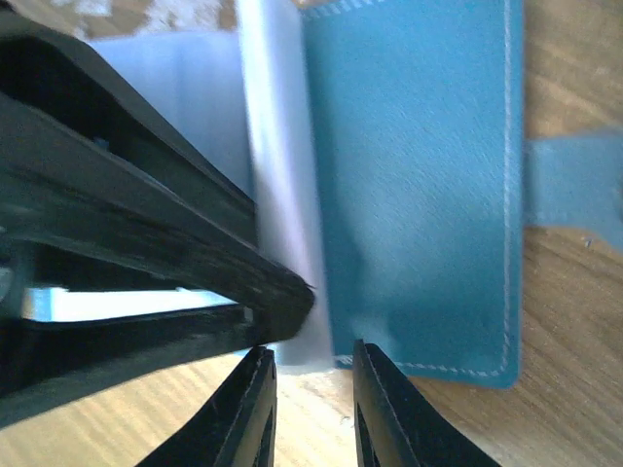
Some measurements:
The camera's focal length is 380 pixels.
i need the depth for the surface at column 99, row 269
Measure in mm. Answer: 104 mm
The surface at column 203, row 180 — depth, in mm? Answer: 96 mm
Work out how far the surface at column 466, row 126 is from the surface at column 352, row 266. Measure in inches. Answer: 1.9 in
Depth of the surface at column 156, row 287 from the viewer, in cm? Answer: 10.9 cm
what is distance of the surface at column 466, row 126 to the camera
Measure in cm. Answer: 10.0 cm
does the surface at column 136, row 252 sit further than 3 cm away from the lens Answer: Yep
